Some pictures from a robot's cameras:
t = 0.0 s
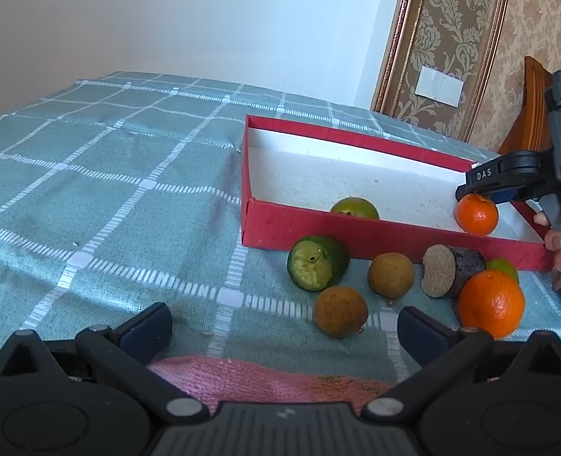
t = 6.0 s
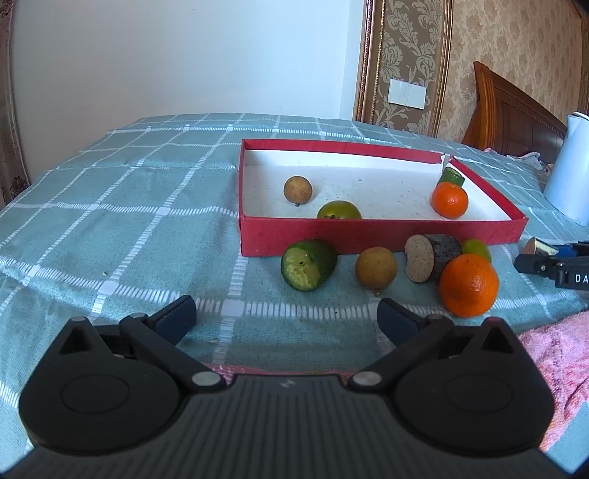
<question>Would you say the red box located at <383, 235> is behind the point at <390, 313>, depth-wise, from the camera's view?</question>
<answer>Yes.</answer>
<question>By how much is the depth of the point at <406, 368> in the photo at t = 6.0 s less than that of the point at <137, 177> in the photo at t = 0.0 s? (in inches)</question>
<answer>8.0 inches.</answer>
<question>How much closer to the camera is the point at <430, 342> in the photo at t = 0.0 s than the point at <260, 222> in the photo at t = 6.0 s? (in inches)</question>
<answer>2.9 inches.</answer>
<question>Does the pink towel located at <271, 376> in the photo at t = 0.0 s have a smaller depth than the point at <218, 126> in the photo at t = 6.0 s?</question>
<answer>Yes.</answer>
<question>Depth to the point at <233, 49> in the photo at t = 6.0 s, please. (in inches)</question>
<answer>About 27.8 inches.</answer>
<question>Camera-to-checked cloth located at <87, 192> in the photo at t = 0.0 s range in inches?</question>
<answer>About 9.2 inches.</answer>
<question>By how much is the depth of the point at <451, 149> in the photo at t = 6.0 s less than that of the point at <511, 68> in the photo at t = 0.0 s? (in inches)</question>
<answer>15.1 inches.</answer>
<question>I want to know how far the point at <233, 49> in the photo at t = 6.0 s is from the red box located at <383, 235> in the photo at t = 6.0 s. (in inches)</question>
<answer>About 31.5 inches.</answer>
